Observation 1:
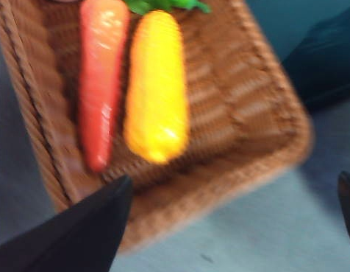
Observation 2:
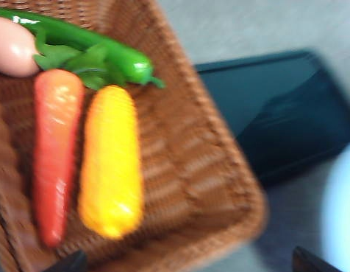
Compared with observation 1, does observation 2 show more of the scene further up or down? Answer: up
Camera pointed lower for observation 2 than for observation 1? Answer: no
